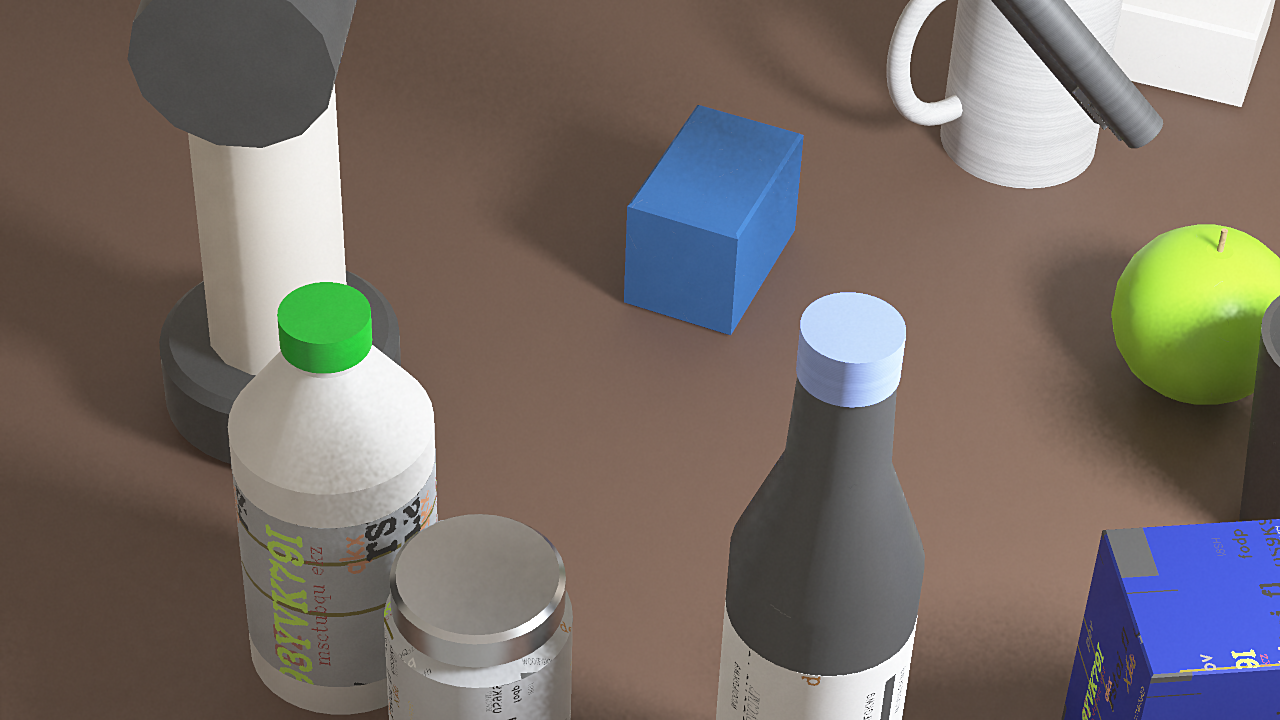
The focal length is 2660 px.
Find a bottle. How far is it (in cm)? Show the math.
Location: (327, 499)
Opposite edges: (235, 502), (436, 493)
Apparent size = √((436 − 235)² + (502 − 493)²) = 201 px
Physical size ≈ 6.7 cm
Depth = focal length × physical size / apparent size = 2660 × 6.7 / 201 = 88.7 cm
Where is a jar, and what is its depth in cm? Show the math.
Location: (478, 624)
Opposite edges: (384, 617), (572, 617)
Apparent size = 572 − 384 = 188 px
Physical size ≈ 6.0 cm
Depth = focal length × physical size / apparent size = 2660 × 6.0 / 188 = 84.9 cm
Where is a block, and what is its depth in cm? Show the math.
Location: (712, 219)
Opposite edges: (679, 319), (742, 117)
Apparent size = √((742 − 679)² + (319 − 117)²) = 212 px
Physical size ≈ 9.0 cm
Depth = focal length × physical size / apparent size = 2660 × 9.0 / 212 = 112.9 cm
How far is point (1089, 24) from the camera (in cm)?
111.3
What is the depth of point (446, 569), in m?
0.85
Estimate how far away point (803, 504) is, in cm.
78.0
